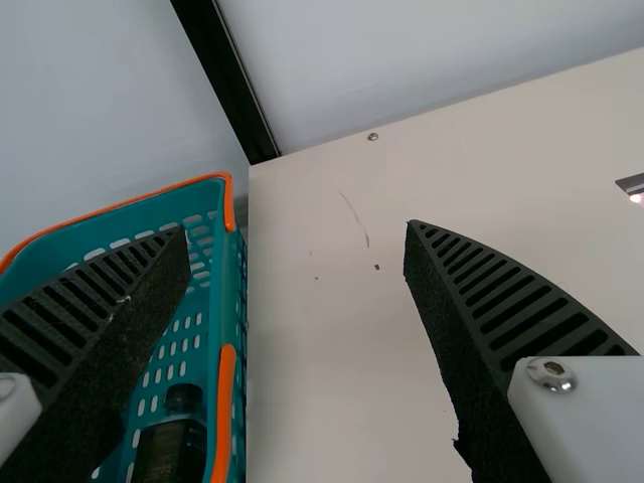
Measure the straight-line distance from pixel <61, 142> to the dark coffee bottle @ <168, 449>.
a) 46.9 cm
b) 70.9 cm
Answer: a) 46.9 cm
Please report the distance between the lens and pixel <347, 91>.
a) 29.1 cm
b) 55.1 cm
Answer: b) 55.1 cm
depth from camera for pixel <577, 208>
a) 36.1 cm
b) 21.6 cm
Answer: a) 36.1 cm
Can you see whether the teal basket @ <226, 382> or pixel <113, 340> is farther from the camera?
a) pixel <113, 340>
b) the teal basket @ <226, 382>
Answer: b) the teal basket @ <226, 382>
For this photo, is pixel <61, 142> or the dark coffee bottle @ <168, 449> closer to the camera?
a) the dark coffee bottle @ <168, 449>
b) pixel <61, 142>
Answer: a) the dark coffee bottle @ <168, 449>
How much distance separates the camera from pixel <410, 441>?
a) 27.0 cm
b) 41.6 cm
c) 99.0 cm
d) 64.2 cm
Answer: a) 27.0 cm
